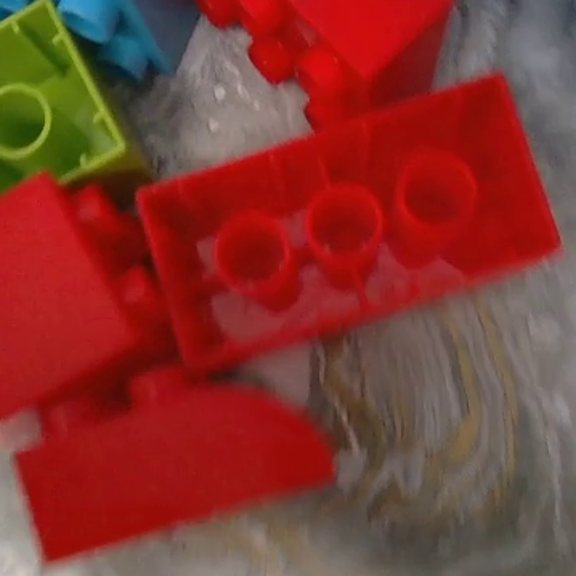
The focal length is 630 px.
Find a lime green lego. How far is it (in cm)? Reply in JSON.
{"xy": [12, 108], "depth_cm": 11.1}
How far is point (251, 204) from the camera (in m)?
0.112
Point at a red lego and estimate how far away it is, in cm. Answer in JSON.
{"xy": [347, 225], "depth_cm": 10.7}
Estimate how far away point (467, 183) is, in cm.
10.0
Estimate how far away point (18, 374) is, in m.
0.097
